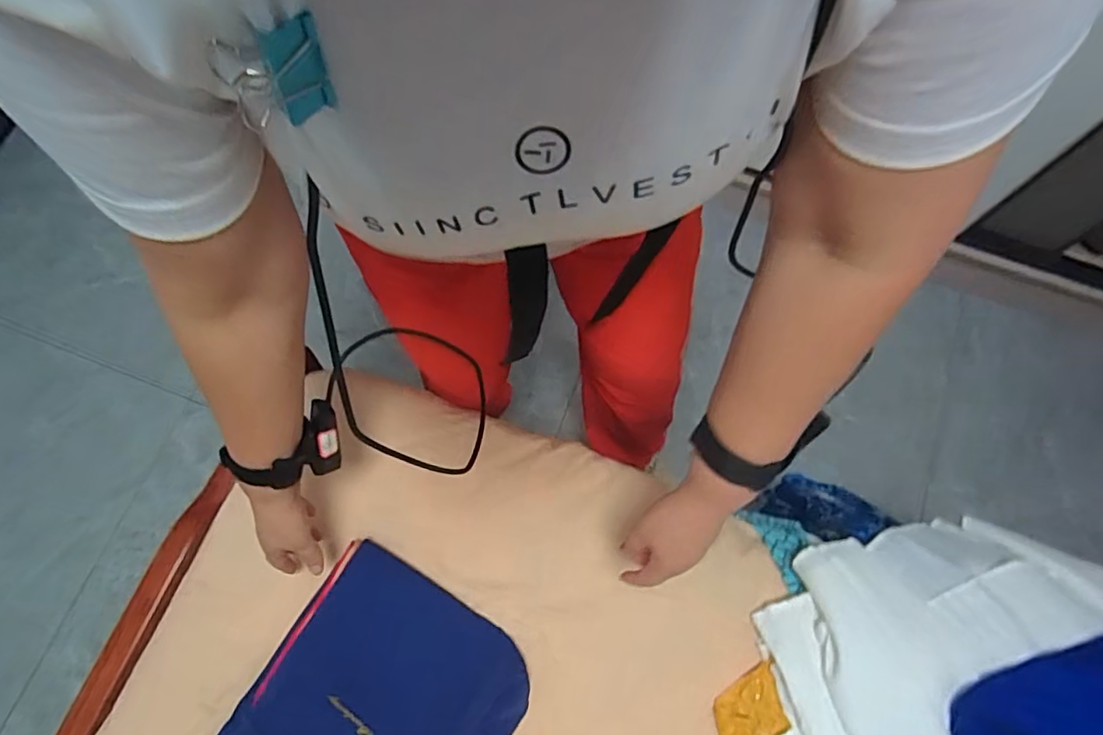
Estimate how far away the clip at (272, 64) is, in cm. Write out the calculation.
Endpoints: (211, 69), (318, 33)
True size: about 4.0 cm
Apparent size = sqrt((318 - 211)^2 + (69 - 33)^2) = 113 px
Focal length: about 590 px
Depth = focal length * true size / apparent size = 590 * 4.0 / 113 = 20.9 cm
